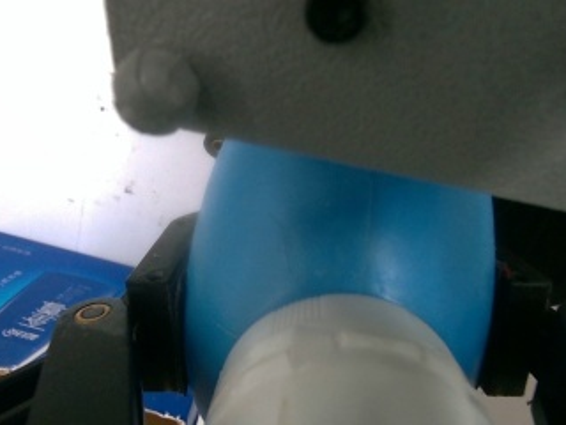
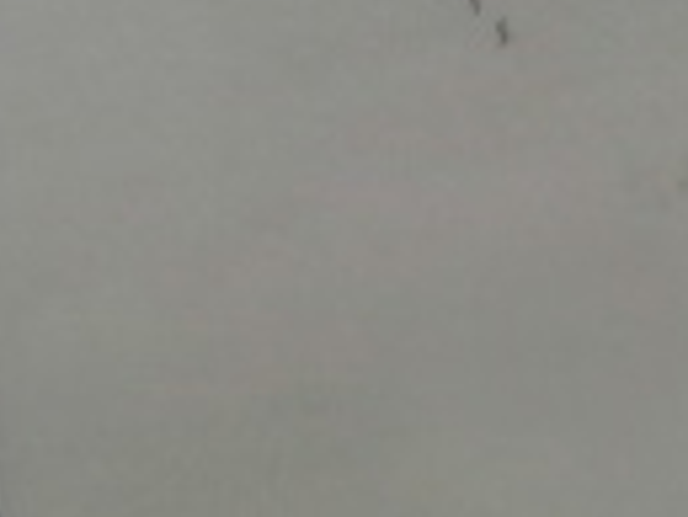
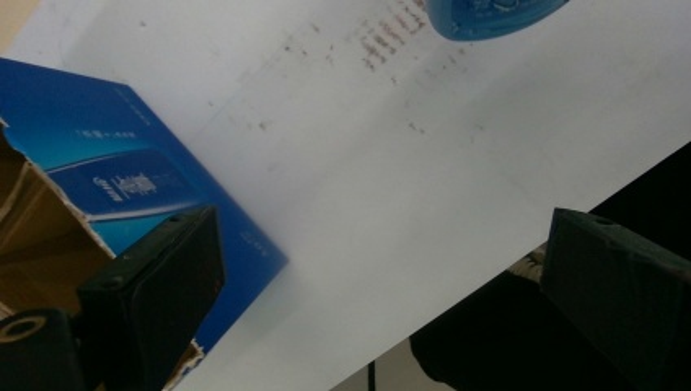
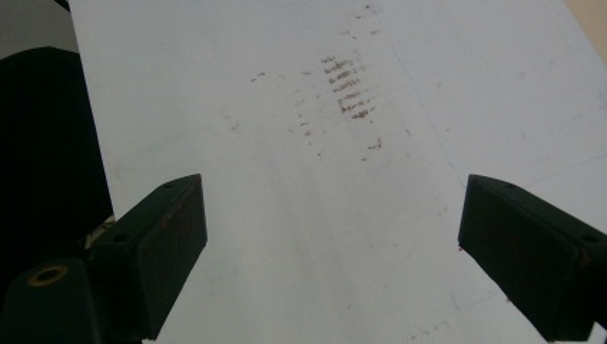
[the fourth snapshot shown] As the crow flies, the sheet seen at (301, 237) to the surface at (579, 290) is 218mm.
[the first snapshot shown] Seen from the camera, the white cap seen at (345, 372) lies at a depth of 50mm.
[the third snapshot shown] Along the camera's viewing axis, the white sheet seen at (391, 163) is 336mm out.
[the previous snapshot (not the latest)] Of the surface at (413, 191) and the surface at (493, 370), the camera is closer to the surface at (413, 191).
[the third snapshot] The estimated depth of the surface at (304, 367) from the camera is 390mm.
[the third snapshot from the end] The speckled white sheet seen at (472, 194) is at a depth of 232mm.
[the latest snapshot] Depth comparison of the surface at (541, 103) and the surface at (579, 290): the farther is the surface at (541, 103).
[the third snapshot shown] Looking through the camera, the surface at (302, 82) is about 334mm away.
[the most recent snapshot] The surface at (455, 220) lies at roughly 279mm from the camera.
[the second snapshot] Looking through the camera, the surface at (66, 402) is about 248mm away.
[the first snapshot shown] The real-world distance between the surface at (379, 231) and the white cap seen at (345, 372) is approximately 27mm.
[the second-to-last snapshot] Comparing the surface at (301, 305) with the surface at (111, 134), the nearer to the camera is the surface at (111, 134).
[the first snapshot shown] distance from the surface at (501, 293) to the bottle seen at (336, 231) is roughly 39mm
